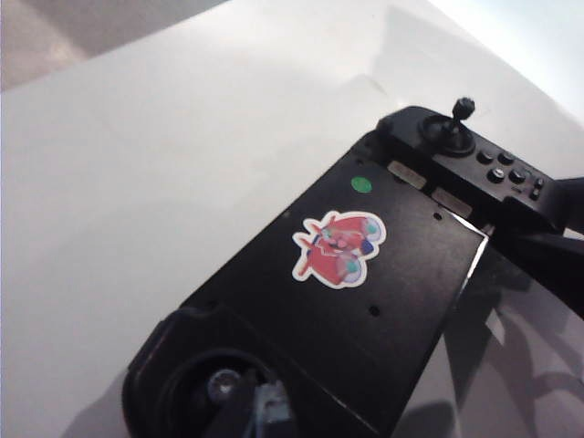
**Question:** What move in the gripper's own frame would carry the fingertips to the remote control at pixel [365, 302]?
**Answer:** Right: 34 mm; down: 26 mm; forward: 60 mm.

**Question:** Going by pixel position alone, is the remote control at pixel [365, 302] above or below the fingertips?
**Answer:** Above.

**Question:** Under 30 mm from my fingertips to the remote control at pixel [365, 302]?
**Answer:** No.

